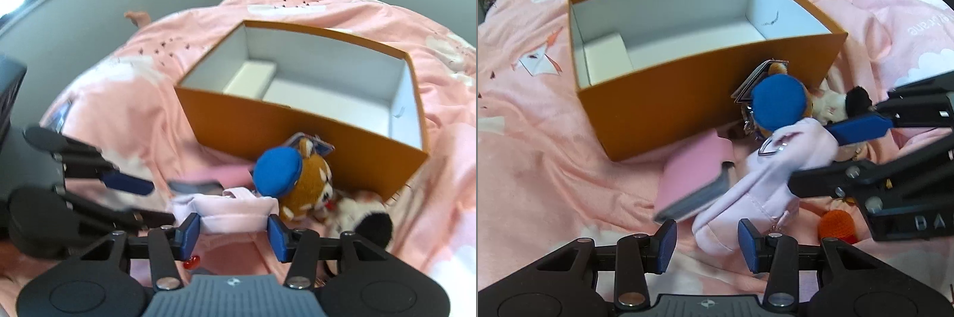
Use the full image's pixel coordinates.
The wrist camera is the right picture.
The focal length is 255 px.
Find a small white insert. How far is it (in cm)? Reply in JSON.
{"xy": [605, 54], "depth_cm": 31.1}
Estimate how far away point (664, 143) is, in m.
0.28
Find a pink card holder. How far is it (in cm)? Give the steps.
Location: (696, 172)
Edges: (655, 202), (733, 153)
Apparent size = √((733 − 655)² + (202 − 153)²) = 92 px
Real size ≈ 8.3 cm
Distance from the camera = focal length × real size / apparent size = 255 × 8.3 / 92 = 23.0 cm
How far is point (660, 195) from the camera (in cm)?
23.0
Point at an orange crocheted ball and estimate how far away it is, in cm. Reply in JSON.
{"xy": [837, 224], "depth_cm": 24.1}
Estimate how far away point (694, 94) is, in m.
0.23
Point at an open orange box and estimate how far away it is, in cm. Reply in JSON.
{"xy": [693, 100], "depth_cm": 23.6}
